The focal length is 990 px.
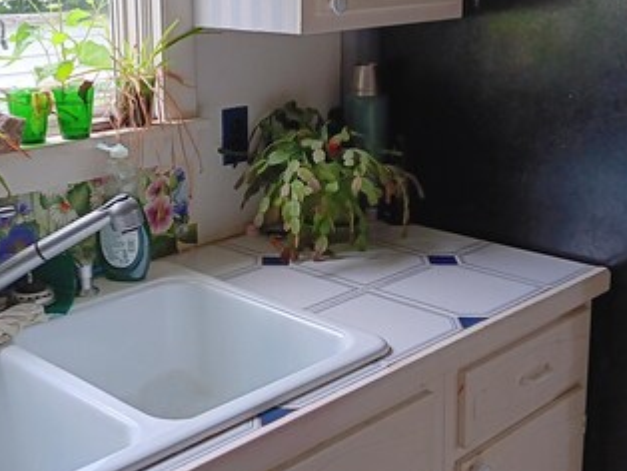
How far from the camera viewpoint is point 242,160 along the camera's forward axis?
1947 mm

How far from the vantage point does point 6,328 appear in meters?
1.47

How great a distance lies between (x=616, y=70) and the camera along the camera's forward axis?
1.74m

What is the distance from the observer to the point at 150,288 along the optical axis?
5.57 ft

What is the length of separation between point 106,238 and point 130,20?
40cm

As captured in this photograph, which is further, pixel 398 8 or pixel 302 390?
pixel 398 8

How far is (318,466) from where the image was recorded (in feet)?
4.31

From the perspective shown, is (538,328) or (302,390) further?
(538,328)

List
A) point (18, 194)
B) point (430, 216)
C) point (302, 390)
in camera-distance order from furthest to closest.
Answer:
point (430, 216), point (18, 194), point (302, 390)

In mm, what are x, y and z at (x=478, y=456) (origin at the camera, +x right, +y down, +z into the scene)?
(256, 344, 1617)

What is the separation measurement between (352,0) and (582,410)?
2.82 feet

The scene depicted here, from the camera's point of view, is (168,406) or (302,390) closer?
(302,390)

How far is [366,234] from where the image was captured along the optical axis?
1.88m

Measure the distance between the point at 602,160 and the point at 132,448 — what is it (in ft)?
3.41

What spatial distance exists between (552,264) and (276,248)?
51 centimetres

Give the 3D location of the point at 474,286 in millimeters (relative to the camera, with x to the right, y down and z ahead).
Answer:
(271, 84, 1721)

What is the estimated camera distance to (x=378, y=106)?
6.59 feet

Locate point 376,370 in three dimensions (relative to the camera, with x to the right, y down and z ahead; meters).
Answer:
(0.08, 0.18, 1.39)

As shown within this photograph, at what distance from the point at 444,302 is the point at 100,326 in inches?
22.2

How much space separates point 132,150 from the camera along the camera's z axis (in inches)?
68.1

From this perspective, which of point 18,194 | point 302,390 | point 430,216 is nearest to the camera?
point 302,390

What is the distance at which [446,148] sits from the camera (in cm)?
200

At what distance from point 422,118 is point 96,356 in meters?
0.83
